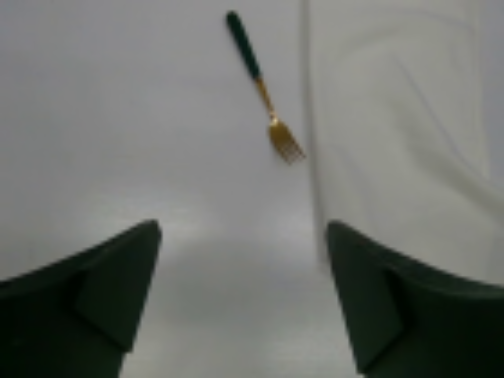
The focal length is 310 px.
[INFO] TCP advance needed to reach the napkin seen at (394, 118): 22 cm
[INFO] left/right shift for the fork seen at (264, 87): 2 cm right
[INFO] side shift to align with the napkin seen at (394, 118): 17 cm right
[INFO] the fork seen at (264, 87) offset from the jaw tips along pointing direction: 23 cm
